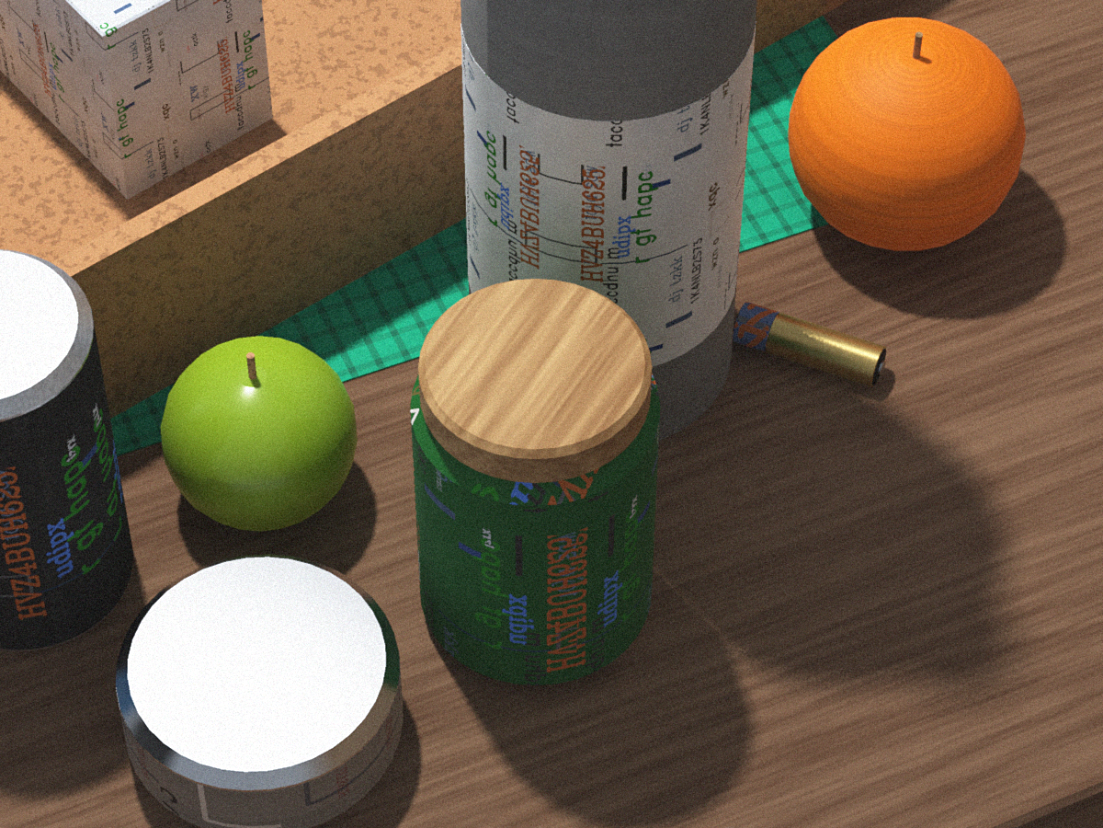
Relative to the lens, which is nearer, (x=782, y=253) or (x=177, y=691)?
(x=177, y=691)

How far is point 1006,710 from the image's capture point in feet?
3.183

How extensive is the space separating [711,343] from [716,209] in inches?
2.61

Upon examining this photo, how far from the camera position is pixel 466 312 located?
91.6cm

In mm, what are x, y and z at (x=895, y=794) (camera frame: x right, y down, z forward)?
(104, 115, 951)

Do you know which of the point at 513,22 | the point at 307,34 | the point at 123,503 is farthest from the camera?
the point at 307,34

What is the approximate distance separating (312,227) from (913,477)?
8.45 inches

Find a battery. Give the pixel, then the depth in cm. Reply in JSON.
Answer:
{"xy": [809, 344], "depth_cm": 104.6}

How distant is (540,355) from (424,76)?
0.538 ft

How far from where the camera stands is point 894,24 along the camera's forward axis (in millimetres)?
1058

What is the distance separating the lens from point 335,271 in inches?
42.05

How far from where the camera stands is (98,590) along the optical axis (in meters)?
0.974

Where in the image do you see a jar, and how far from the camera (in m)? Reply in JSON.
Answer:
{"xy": [535, 480], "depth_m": 0.892}

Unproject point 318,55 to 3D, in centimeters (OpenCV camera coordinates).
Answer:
(-8.5, -13.0, 114.2)

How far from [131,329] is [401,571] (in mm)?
118

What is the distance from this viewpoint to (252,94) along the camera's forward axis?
110.5cm

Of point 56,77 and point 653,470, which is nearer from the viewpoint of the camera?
point 653,470

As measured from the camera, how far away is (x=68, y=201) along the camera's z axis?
1.097 meters

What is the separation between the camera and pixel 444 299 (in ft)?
3.521
